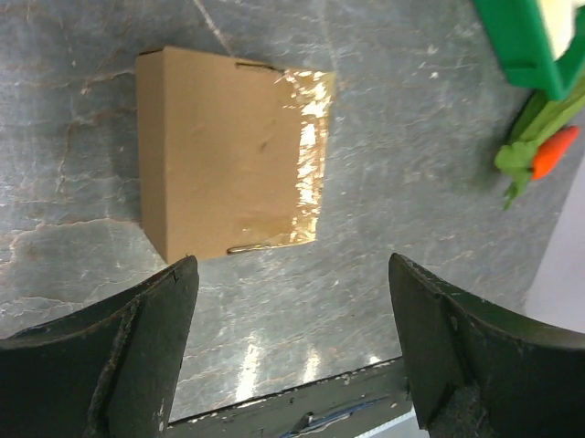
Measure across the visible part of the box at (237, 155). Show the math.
Actual span: about 10.7 cm
Endpoints: (234, 58), (240, 250)
Apparent span = sqrt((240 - 234)^2 + (250 - 58)^2) = 192 px
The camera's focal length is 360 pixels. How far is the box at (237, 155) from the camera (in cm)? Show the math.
Distance from the camera = focal length * actual span / apparent span = 360 * 10.7 / 192 = 20.1 cm
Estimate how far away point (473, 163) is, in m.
0.453
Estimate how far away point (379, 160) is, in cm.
35.2
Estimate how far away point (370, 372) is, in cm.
46.5
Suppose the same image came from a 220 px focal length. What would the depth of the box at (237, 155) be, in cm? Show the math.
Distance from the camera = focal length * actual span / apparent span = 220 * 10.7 / 192 = 12.3 cm
